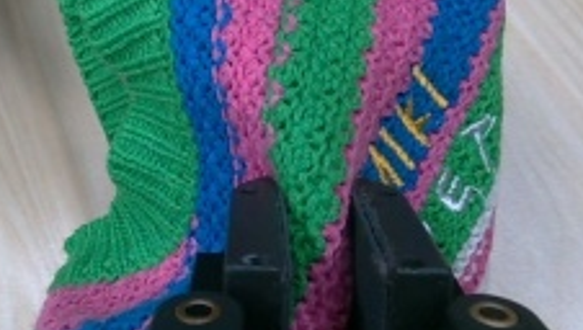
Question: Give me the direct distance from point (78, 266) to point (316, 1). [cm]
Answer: 7.7

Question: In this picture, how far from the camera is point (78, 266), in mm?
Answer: 123

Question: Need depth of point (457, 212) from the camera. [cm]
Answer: 11.6

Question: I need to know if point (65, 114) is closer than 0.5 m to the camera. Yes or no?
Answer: yes

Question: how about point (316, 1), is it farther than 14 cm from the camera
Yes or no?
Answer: no

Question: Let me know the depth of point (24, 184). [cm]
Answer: 22.1

